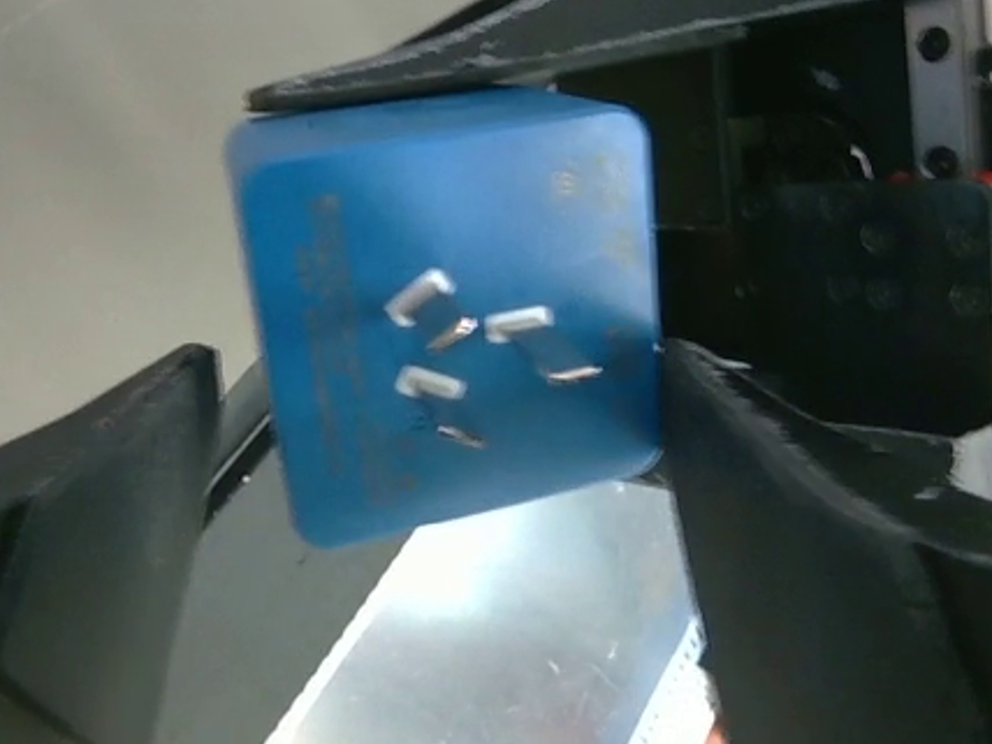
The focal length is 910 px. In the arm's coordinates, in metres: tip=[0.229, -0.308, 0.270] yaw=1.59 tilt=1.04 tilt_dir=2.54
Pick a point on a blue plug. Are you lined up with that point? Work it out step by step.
Blue plug: pixel (450, 251)
Going straight down, the gripper lands at: (434, 363)
Error right in the image ≈ -0.012 m
Error up in the image ≈ 0.020 m
Image right, in the arm's axes = (cos(yaw), sin(yaw)) = (cos(1.59), sin(1.59)) = (-0.019, 1.000)
Image up, in the arm's axes = (-sin(yaw), cos(yaw)) = (-1.000, -0.019)
Move = error right × image right + error up × image up = -0.012 × (-0.019, 1.000) + 0.020 × (-1.000, -0.019) = (-0.020, -0.012) m
New position = tip + move = (0.229, -0.308) + (-0.020, -0.012) = (0.209, -0.320) m
Length of the move = √((-0.020)² + (-0.012)²) = 0.023 m
Lined up (within 0.02 m)? 0.023 ≥ 0.02, so no
